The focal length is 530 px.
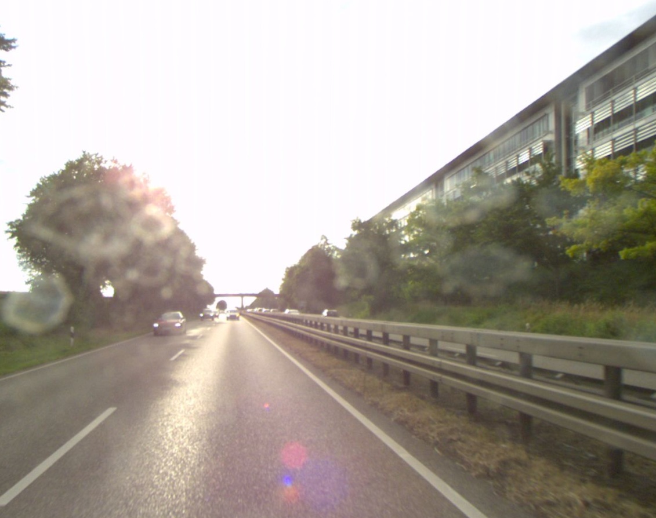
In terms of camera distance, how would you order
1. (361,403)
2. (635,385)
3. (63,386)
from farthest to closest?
(63,386), (361,403), (635,385)

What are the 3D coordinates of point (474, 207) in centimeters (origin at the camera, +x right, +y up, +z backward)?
(1209, 426, -5026)

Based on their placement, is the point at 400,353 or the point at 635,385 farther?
the point at 400,353

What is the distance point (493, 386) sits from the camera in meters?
6.32

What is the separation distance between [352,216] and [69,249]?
130 ft

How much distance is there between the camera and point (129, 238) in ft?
116

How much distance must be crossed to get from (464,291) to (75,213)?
4247cm

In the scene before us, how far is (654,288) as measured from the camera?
30896mm

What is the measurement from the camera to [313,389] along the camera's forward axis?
10.3 meters

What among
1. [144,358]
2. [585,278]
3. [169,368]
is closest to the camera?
[169,368]

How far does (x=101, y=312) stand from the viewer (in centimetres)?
3739

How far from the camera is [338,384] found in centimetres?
1080

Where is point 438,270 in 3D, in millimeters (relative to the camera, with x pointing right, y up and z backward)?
(10831, -1508, -59333)

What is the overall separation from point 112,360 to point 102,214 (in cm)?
1706

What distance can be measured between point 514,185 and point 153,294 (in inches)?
1743

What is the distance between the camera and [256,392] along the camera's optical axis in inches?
384

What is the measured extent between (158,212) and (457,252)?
91.2ft

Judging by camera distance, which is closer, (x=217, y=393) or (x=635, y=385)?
(x=635, y=385)

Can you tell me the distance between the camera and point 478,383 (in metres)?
6.58

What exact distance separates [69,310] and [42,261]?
3519 millimetres

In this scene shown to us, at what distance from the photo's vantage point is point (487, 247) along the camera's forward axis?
41.8 m

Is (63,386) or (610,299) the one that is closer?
(63,386)

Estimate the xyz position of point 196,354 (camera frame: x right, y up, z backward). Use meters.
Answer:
(-4.84, -3.39, -18.05)
